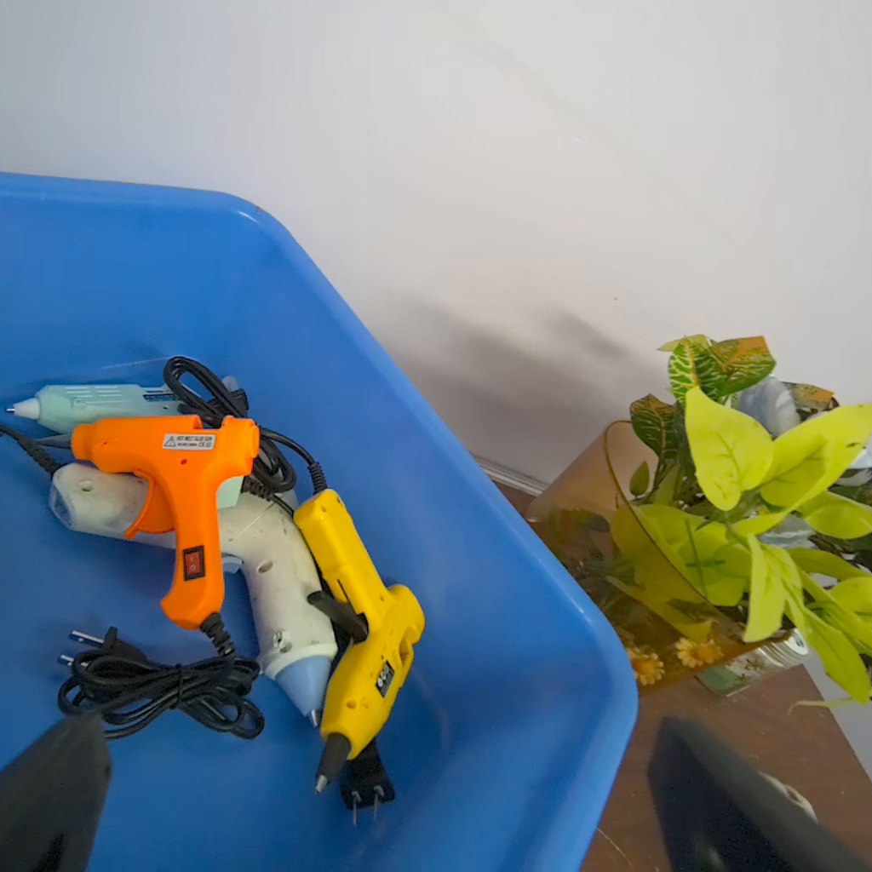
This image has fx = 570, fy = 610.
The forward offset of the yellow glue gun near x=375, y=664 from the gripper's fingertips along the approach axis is 159 millimetres.
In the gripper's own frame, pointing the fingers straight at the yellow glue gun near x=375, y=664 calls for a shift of 4 millimetres to the right and 175 millimetres down.
